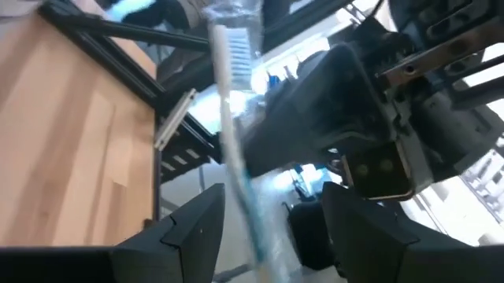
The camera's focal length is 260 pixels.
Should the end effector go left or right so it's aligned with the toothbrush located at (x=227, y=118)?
That's left.
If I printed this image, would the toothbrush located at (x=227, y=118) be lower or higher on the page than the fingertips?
In the image, the toothbrush located at (x=227, y=118) appears higher than the fingertips.
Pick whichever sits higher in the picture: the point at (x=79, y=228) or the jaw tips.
In the picture, the jaw tips appear higher than the point at (x=79, y=228).
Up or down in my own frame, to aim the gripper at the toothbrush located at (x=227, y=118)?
Move the gripper up.
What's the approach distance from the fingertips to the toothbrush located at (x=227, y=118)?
Close to 0.019 metres.
